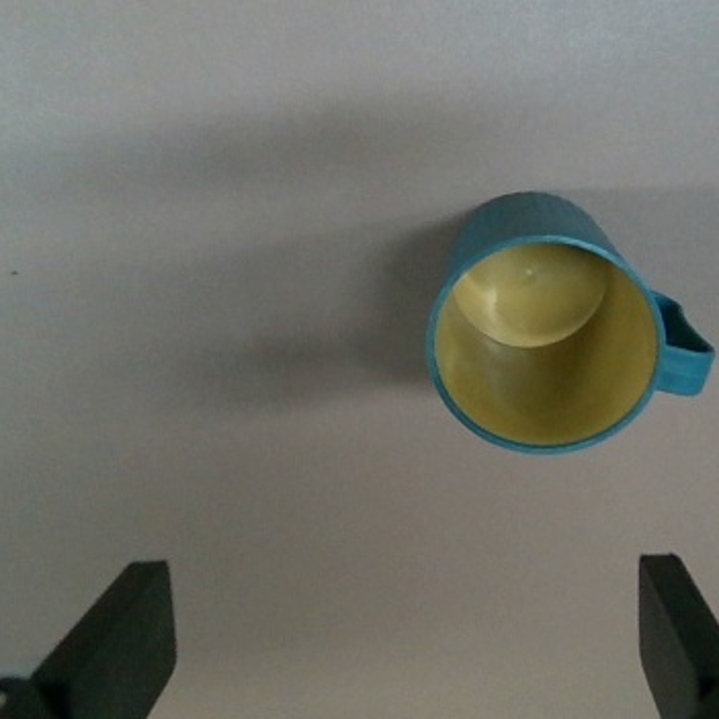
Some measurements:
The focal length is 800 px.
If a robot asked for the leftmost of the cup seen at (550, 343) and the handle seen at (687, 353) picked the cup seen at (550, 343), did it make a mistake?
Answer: No
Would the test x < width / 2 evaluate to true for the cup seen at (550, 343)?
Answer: No
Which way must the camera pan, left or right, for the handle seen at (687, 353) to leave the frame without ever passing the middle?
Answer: Left
